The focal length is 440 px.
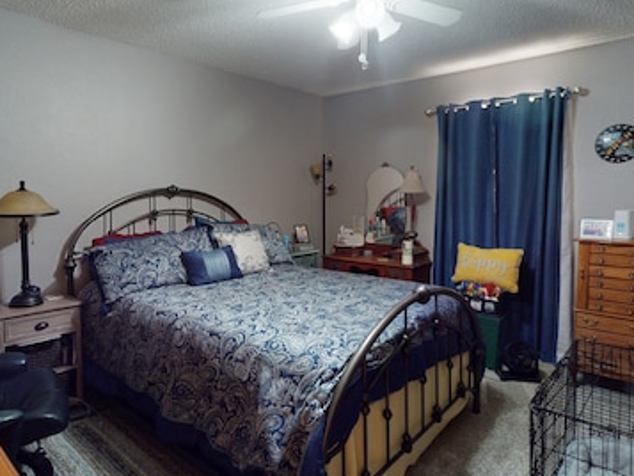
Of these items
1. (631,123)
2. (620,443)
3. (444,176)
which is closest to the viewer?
(620,443)

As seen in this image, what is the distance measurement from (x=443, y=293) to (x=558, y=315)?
1686mm

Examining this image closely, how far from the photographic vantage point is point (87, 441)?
2248mm

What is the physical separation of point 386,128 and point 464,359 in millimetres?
2432

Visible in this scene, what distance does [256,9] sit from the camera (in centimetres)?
255

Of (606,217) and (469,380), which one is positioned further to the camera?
(606,217)

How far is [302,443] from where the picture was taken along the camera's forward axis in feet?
5.01

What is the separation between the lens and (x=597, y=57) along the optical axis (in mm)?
3277

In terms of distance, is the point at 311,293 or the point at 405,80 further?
the point at 405,80

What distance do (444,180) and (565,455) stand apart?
7.80 ft

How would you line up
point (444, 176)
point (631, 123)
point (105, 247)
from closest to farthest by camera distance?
1. point (105, 247)
2. point (631, 123)
3. point (444, 176)

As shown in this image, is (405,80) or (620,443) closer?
(620,443)

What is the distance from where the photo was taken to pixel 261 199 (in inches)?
165

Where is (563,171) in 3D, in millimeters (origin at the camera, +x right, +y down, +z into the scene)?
(1825, -507, 3463)

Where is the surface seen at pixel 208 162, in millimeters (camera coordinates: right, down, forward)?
(-937, -647, 3662)

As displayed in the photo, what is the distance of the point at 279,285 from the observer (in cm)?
288

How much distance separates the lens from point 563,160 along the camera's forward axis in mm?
3450

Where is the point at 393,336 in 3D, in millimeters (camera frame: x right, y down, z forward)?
(316, 419, 1945)

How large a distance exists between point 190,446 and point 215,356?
492 mm

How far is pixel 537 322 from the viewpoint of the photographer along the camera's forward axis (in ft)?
11.8

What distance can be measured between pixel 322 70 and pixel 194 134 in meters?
1.23

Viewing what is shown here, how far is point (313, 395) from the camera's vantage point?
5.15 ft

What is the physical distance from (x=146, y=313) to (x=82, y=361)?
2.38 ft
